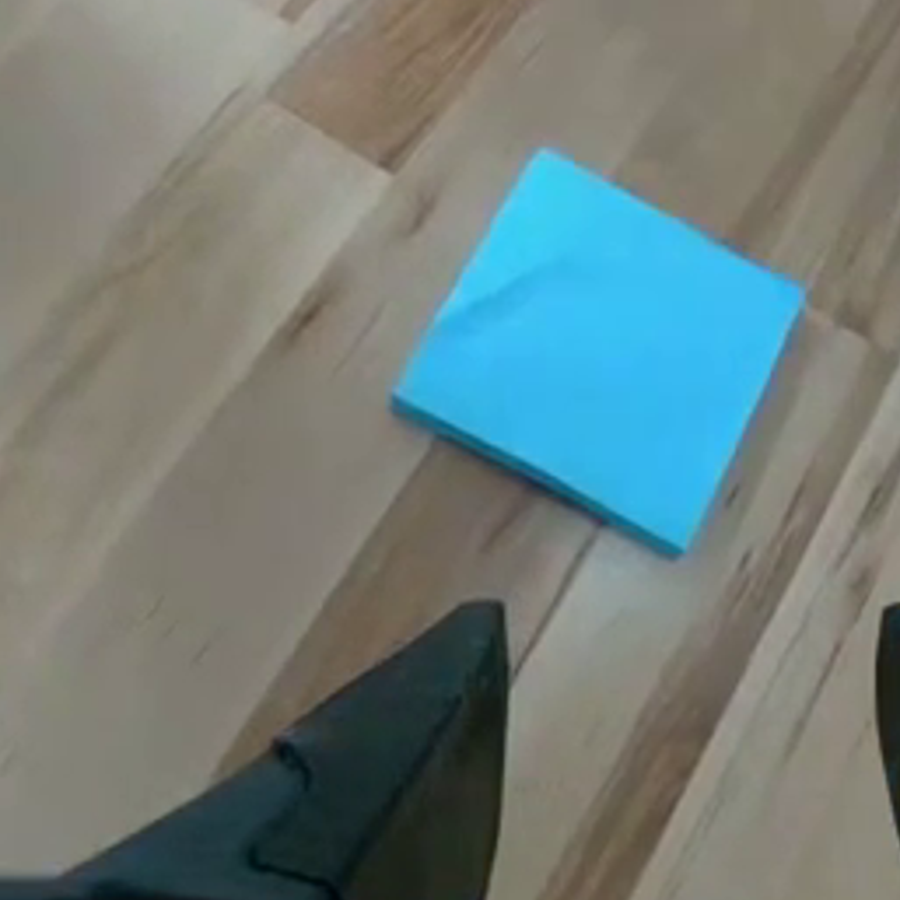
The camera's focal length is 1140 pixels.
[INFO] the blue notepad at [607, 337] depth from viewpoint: 0.272 meters.
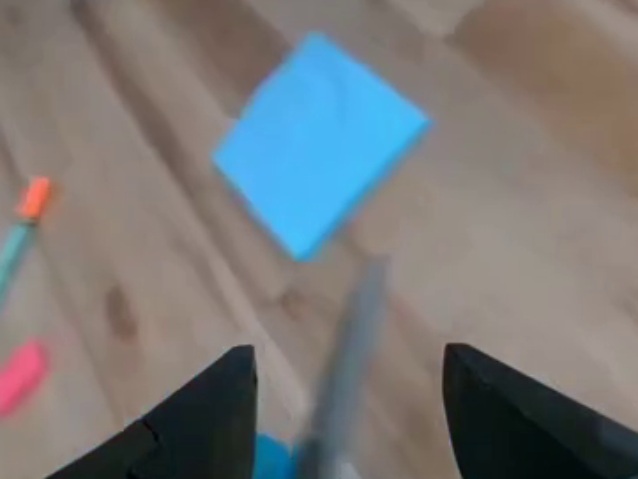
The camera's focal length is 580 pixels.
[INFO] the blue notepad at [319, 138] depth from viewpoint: 0.241 meters.
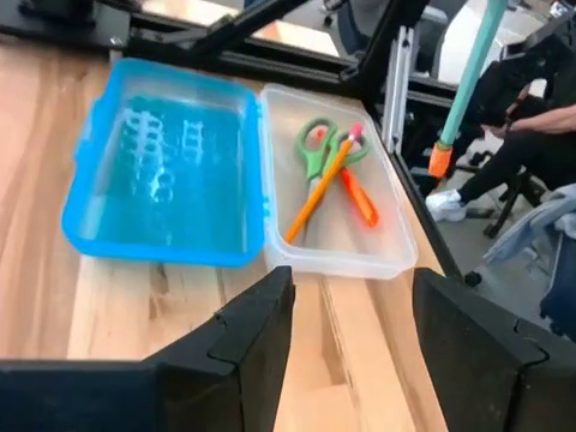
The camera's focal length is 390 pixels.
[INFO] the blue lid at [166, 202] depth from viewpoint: 0.324 meters.
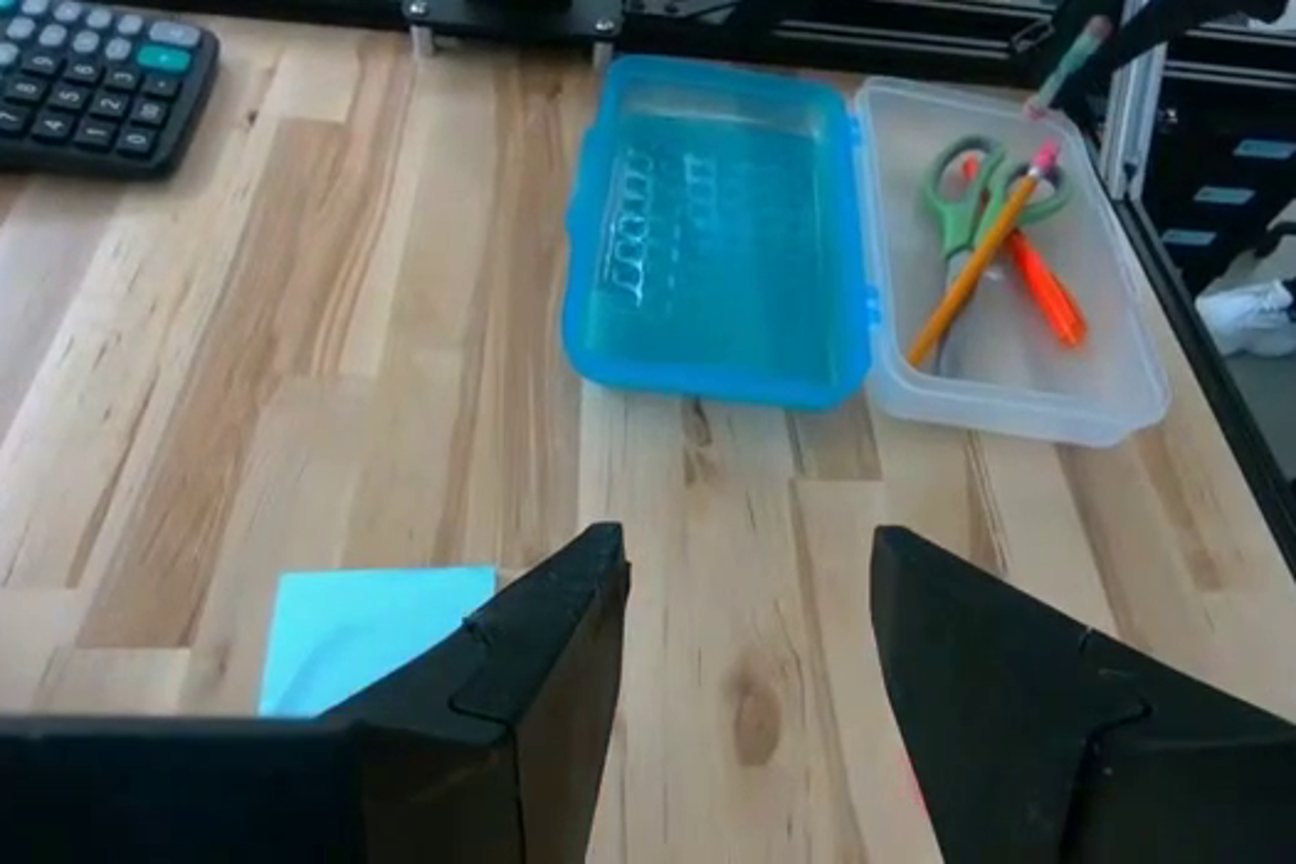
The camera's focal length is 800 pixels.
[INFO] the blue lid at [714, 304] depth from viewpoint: 0.395 meters.
